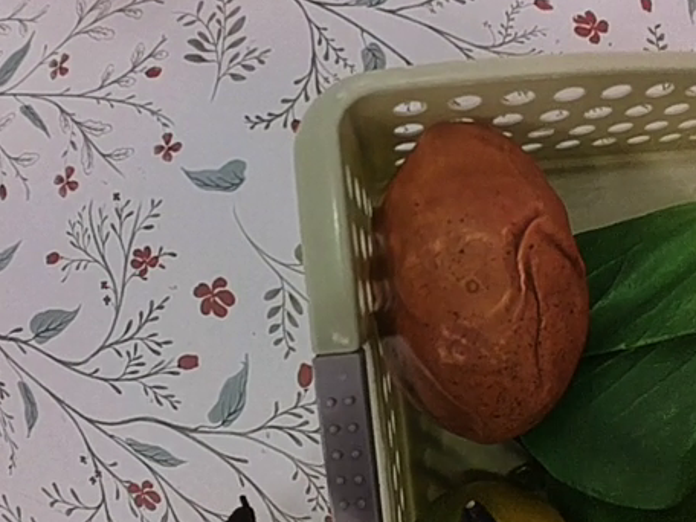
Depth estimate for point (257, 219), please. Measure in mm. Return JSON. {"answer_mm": 205}
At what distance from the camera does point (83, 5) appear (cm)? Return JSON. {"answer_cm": 22}
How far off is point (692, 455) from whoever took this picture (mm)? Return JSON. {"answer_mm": 111}
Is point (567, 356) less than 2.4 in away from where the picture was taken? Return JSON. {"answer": false}
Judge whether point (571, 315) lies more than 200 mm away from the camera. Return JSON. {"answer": false}
